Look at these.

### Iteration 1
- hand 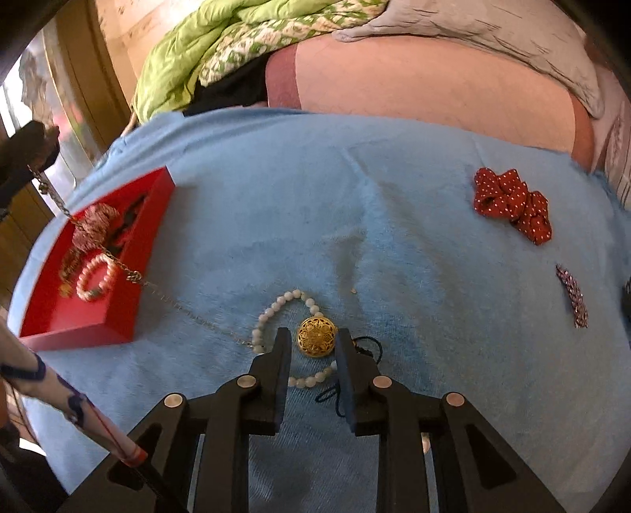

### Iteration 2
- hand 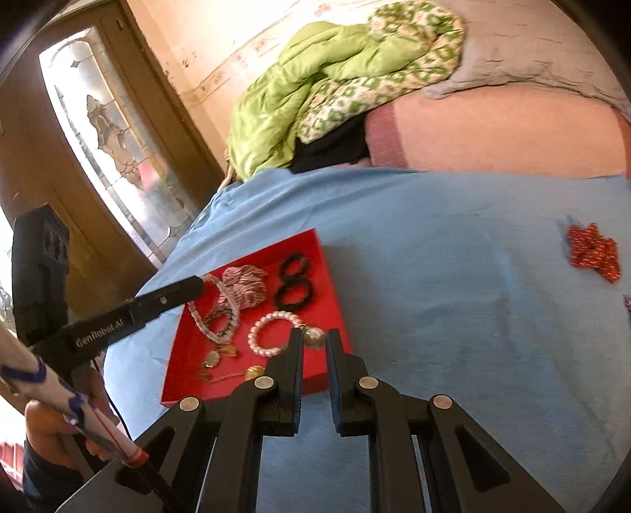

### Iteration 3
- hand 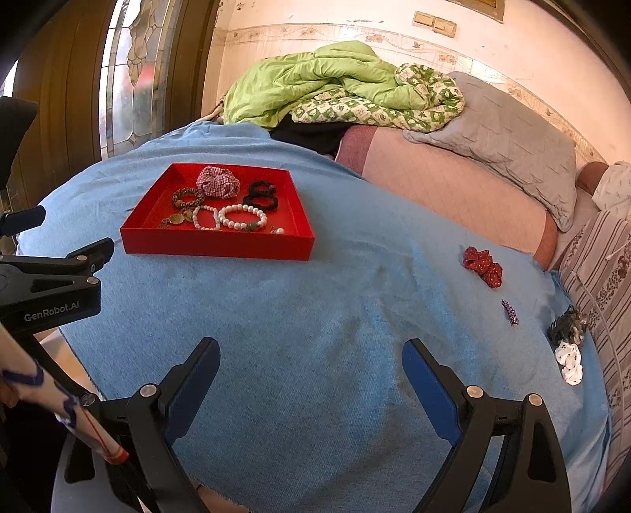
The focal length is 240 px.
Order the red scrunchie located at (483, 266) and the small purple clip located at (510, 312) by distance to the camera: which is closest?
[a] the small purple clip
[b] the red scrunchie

a

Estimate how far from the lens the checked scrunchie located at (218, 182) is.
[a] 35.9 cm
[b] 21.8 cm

a

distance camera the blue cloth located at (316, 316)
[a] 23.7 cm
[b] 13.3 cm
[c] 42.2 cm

a

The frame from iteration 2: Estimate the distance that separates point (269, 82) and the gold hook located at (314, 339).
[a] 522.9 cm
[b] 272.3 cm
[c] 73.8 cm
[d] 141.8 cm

c

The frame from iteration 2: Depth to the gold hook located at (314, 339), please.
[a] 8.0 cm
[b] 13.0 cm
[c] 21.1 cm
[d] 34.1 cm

b

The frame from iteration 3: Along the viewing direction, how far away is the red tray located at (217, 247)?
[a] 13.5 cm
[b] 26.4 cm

b

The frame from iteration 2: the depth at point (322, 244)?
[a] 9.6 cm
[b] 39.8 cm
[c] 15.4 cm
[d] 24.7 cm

b

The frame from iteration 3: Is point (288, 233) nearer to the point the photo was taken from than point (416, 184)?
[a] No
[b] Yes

b

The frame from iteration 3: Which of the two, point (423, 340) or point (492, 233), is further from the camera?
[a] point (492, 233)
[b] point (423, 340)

a

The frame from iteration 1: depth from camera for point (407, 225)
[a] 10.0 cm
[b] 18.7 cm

b

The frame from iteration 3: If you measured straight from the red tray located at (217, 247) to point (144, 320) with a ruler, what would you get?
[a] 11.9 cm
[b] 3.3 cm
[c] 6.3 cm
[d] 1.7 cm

a

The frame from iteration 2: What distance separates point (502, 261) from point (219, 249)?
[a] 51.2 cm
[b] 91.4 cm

a

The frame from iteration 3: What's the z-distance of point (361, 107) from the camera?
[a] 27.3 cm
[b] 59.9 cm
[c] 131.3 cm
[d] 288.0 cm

b

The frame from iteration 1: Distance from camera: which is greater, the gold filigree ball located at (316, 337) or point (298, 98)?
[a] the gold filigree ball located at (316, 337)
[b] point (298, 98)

b

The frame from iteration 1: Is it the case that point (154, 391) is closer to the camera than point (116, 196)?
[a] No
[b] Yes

b

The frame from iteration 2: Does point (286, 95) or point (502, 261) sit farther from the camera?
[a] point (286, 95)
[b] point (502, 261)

a

